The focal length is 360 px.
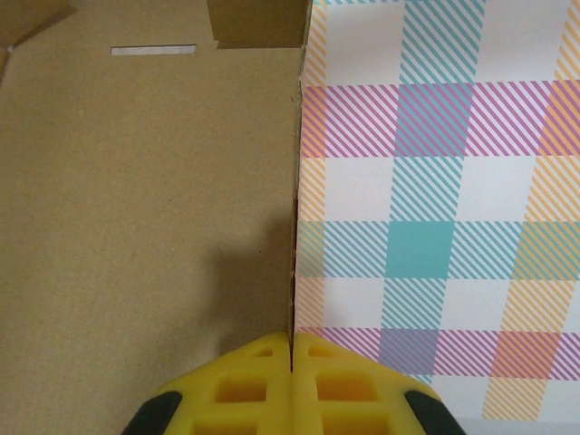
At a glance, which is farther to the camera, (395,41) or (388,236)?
(388,236)

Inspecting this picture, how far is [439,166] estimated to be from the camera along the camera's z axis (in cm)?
45.8

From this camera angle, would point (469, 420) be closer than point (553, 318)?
No

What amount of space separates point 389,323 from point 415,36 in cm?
39.6

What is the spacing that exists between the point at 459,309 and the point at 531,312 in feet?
0.345

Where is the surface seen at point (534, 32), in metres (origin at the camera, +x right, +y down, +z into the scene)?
(0.282, -0.212, 0.401)

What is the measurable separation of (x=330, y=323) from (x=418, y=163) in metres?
0.269

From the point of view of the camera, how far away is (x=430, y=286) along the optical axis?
20.40 inches

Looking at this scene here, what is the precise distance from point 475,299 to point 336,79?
1.220 ft

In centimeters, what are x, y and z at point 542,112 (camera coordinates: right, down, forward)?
(31.1, -12.9, 42.8)

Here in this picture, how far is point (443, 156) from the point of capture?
0.454 metres

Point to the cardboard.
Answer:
(145, 199)

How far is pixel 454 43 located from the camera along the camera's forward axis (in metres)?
0.409

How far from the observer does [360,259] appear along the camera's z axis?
1.671ft

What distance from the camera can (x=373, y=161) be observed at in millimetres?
461

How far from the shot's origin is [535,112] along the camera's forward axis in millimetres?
429

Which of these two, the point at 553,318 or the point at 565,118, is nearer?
the point at 565,118

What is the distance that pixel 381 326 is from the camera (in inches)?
21.52
